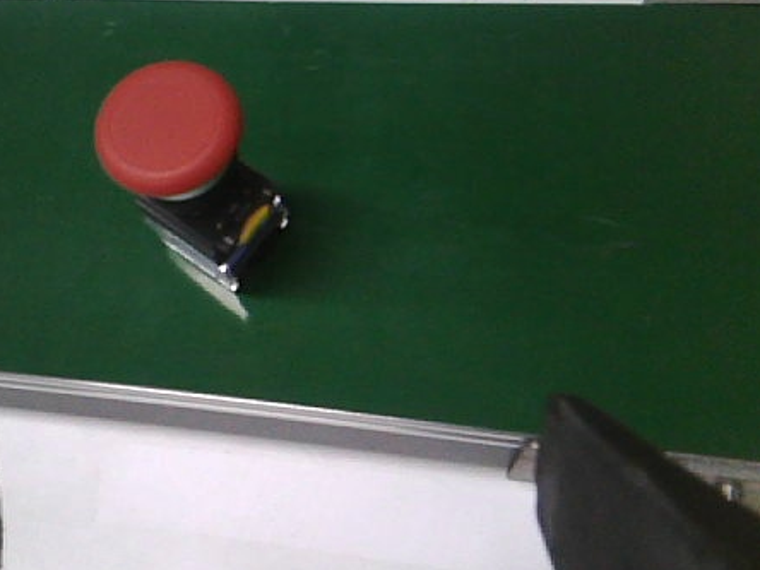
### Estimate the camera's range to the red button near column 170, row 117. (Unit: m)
0.201 metres

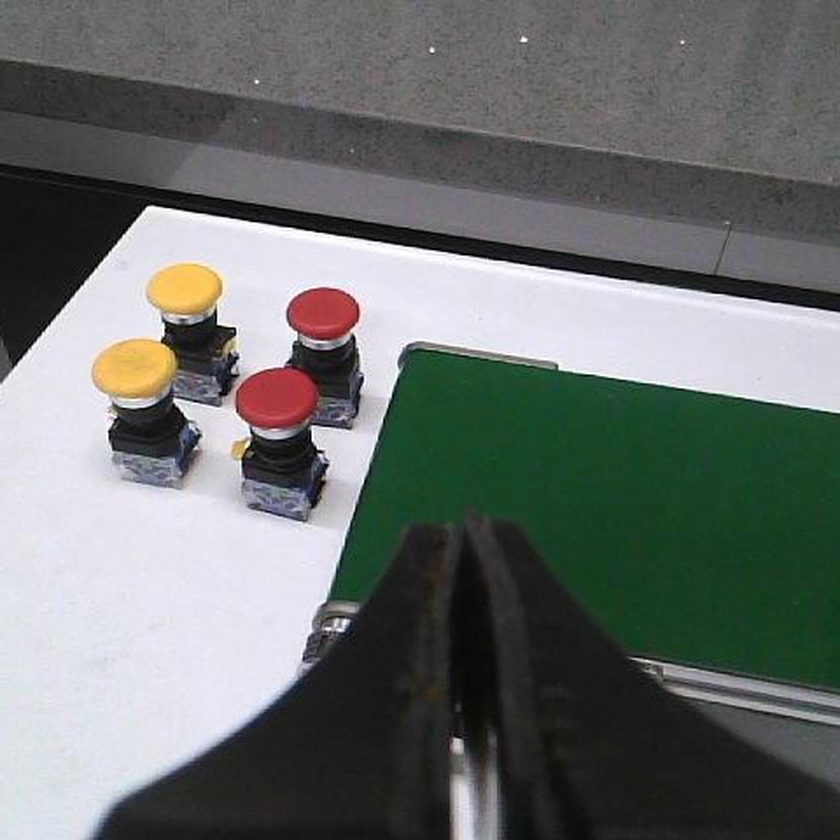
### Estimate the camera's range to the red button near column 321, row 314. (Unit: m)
0.444 metres

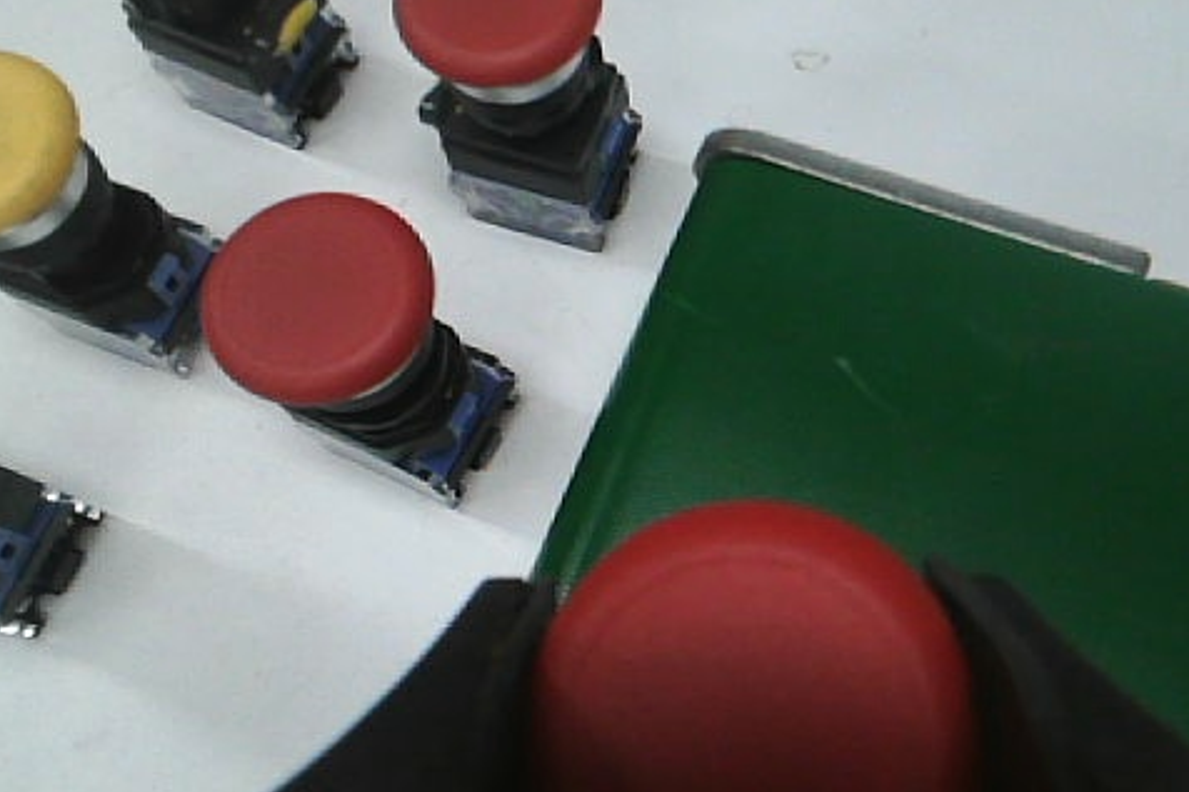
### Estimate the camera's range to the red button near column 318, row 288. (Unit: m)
0.205 metres

